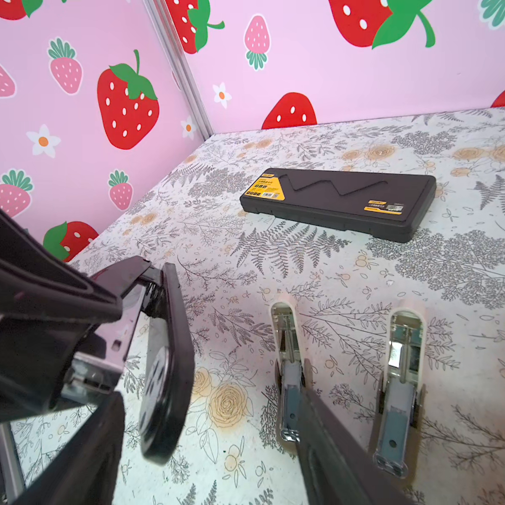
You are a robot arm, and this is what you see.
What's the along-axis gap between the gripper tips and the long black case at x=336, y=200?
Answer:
11.4 in
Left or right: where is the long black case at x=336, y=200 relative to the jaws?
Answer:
right
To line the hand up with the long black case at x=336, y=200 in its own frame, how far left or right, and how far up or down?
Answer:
6.6 in to the right, 1.1 in down
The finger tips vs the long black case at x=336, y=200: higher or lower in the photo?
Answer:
lower
